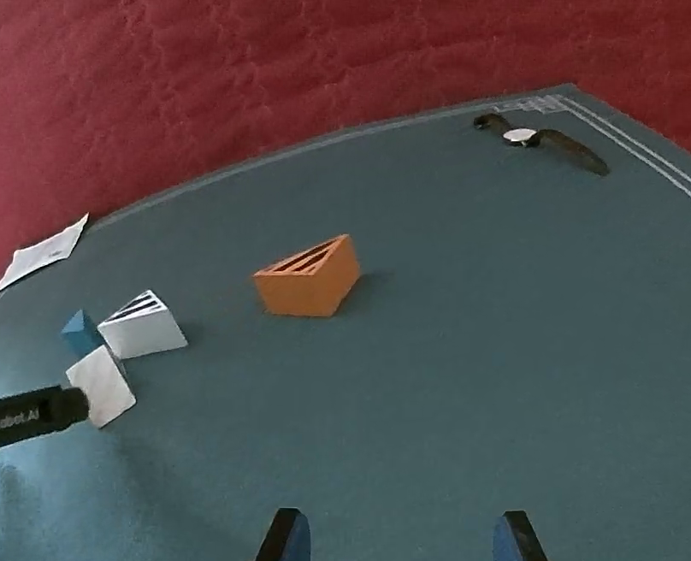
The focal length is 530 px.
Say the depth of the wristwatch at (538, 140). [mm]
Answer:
Approximately 423 mm.
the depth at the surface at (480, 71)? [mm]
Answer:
Approximately 575 mm.
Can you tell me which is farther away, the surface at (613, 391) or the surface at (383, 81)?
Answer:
The surface at (383, 81).
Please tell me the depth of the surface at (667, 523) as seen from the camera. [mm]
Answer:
Approximately 134 mm.
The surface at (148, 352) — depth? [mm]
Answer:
Approximately 313 mm.
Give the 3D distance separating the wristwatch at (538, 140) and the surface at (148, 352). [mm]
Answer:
Approximately 347 mm.
